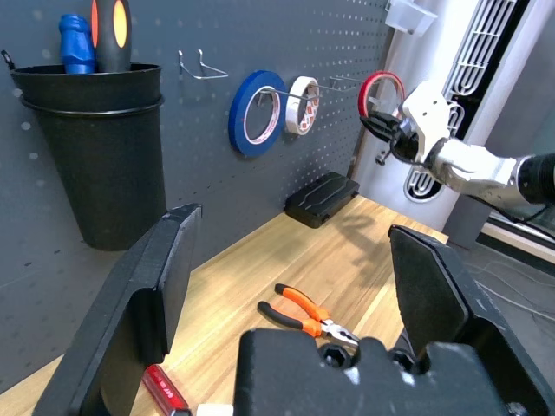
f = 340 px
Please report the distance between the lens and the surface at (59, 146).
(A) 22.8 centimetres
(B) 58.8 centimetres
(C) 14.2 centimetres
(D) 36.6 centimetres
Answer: A
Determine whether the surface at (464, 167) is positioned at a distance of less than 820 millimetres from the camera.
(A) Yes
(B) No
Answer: A
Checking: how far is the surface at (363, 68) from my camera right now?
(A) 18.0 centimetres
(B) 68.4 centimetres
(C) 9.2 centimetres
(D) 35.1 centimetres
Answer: B
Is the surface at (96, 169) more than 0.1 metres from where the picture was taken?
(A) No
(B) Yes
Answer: B
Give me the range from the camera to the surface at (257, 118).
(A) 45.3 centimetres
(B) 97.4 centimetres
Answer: A
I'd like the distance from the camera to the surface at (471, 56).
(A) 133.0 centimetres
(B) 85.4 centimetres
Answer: B
